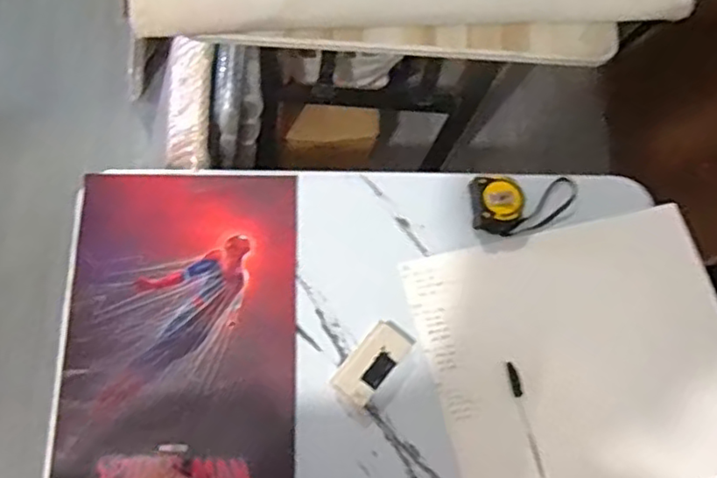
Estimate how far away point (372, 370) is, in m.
0.770
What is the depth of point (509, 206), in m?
0.813
